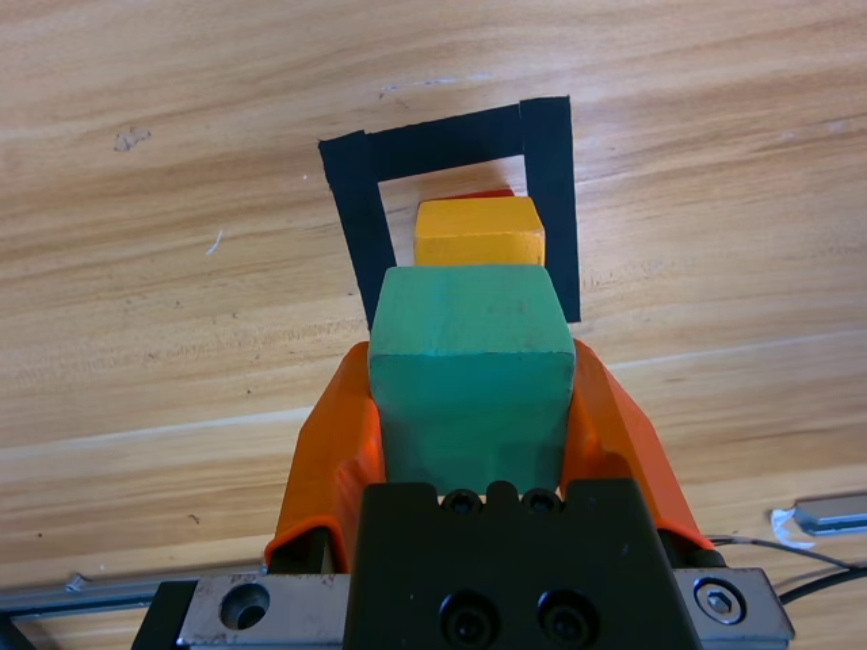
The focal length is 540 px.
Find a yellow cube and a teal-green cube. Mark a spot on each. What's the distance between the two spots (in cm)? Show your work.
Yellow cube: pixel (458, 230), depth ~ 15.8 cm
Teal-green cube: pixel (470, 341), depth ~ 11.5 cm
Offset in the image plane ~ 3.2 cm
Depth offset = 15.8 - 11.5 = 4.3 cm
Straight-line distance = sqrt(offset in the image plane**2 + depth offset**2) = sqrt(3.2**2 + 4.3**2) = 5.4 cm
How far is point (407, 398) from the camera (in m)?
0.118
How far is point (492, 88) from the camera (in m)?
0.208
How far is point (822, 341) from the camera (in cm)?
26.1
